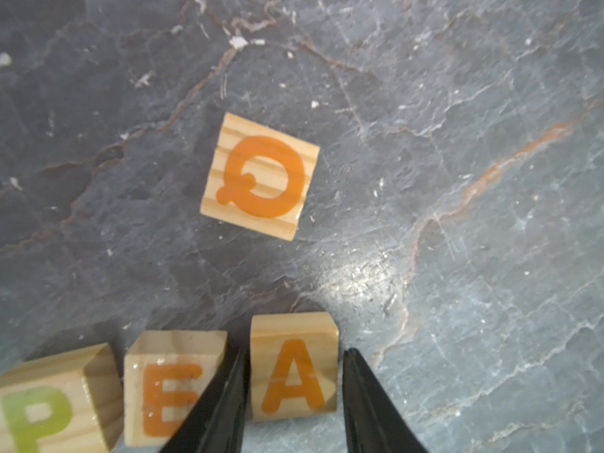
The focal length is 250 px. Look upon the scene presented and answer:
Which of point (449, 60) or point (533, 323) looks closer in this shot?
point (449, 60)

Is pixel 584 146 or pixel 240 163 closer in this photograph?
pixel 240 163

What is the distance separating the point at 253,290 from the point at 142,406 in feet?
0.152

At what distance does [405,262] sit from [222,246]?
7.1cm

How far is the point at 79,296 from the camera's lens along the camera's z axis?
85mm

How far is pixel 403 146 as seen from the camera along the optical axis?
9.7 centimetres

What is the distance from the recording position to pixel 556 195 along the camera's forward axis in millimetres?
111

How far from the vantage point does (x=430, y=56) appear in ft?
0.309

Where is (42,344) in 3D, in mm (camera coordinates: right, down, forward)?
(-90, 38, 85)

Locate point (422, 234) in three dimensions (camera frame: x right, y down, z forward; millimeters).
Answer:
(48, 3, 103)

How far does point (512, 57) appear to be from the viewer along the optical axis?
0.327ft

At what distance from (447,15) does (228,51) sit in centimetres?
8.1

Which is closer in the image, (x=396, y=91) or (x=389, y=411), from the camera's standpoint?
(x=389, y=411)

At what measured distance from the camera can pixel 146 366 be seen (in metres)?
0.076

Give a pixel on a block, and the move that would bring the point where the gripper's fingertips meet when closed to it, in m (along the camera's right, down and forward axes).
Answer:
(293, 373), offset (0.001, -0.002, -0.011)

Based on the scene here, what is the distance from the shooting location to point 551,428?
0.128m

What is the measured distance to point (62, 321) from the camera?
8.5 centimetres

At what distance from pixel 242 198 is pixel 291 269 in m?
0.034
